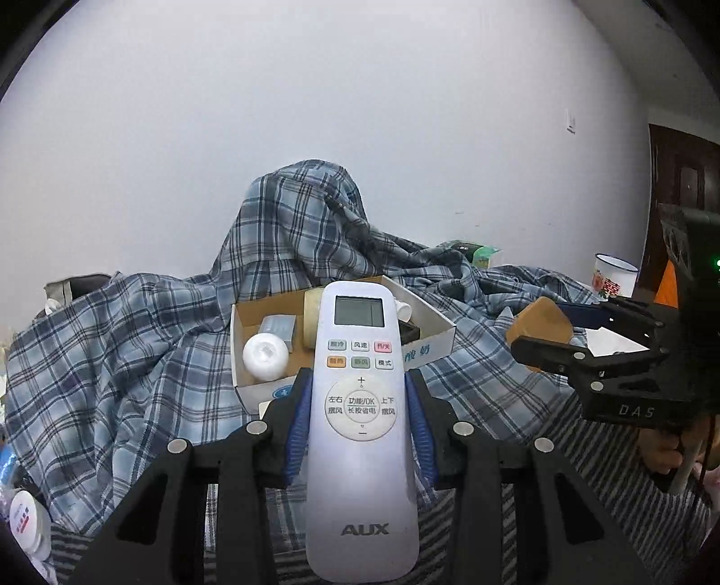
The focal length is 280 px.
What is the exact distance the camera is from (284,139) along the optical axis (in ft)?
1.462

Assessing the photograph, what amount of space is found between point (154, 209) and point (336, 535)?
1.825 ft

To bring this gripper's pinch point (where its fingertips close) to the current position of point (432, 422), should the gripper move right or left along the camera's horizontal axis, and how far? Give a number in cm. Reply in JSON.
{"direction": "right", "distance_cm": 2.4}

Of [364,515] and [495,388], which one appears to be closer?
[364,515]

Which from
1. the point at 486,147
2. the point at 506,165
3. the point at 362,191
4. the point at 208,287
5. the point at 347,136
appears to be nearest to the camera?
the point at 208,287

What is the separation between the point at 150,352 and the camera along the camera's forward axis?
0.899 ft

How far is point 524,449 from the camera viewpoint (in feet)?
0.219

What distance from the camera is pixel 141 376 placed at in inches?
9.89

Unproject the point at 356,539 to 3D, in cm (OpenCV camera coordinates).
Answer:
(-0.1, 7.9, 6.9)

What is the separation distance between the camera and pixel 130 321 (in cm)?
28.8

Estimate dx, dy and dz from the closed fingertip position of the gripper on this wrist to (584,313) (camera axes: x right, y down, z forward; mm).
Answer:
(174, -27, 32)

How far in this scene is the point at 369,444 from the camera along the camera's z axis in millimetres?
94

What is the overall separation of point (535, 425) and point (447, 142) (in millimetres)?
637

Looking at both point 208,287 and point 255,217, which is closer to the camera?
point 255,217

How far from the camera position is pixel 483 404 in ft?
0.788

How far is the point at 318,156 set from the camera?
0.486m

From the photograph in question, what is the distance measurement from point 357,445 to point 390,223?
568 mm

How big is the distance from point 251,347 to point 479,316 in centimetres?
32.1

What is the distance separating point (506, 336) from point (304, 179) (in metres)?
0.337

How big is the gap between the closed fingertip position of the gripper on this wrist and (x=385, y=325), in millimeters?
28

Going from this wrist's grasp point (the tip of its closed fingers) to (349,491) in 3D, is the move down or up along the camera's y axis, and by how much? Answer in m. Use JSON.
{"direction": "down", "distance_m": 0.031}

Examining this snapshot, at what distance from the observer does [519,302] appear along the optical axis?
351 millimetres

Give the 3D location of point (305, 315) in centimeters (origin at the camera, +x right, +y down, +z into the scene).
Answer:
(-6.0, 1.2, 30.2)

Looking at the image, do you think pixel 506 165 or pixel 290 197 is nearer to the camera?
pixel 290 197

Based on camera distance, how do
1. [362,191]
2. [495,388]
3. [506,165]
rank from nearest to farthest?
[495,388] < [362,191] < [506,165]

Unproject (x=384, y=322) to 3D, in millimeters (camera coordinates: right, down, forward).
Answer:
(12, 9, 136)

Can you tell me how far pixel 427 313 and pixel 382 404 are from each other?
0.848 ft
